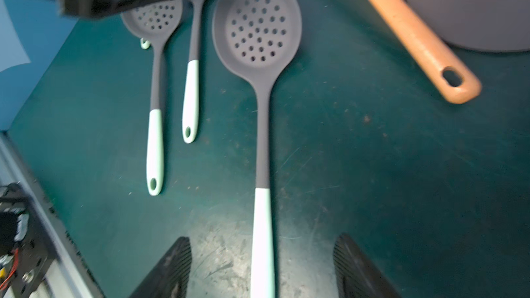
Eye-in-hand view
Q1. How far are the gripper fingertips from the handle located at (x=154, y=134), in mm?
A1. 236

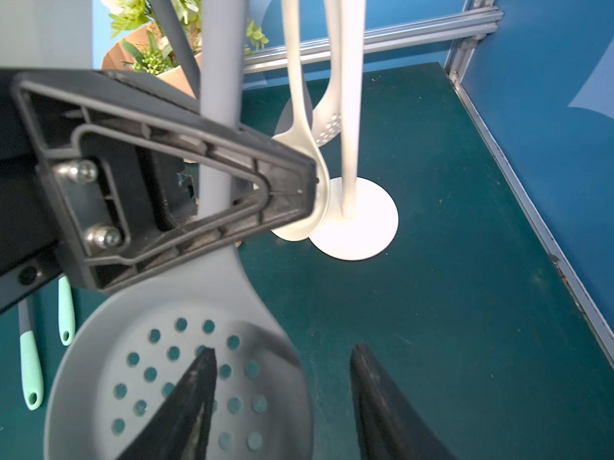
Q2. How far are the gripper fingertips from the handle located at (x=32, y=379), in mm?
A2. 433

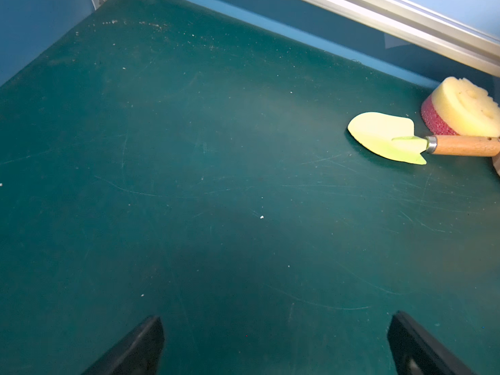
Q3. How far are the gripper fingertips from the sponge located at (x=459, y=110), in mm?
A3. 326

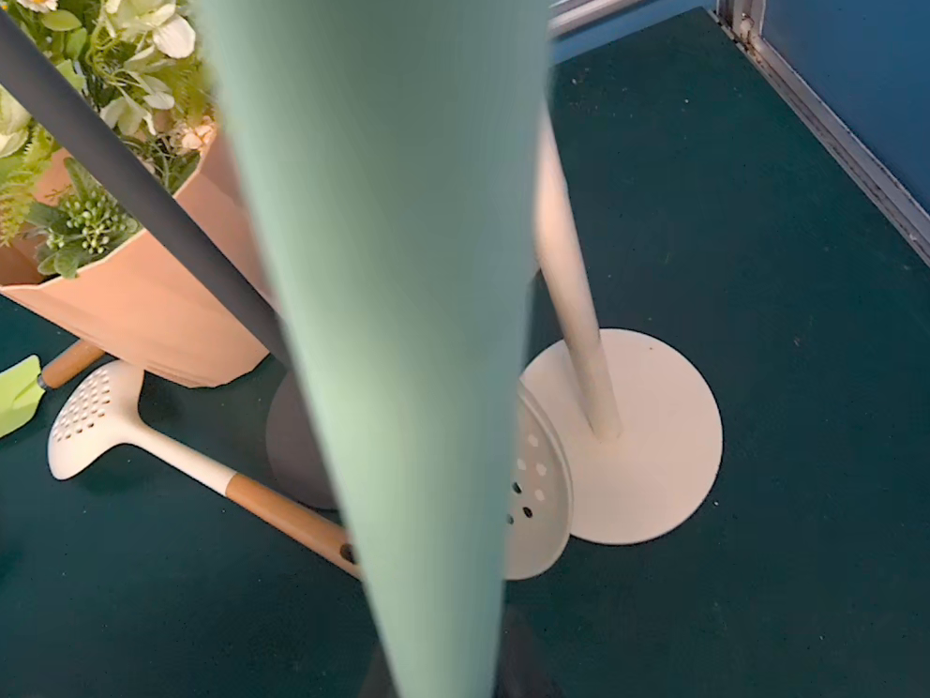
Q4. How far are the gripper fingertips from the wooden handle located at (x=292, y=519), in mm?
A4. 361

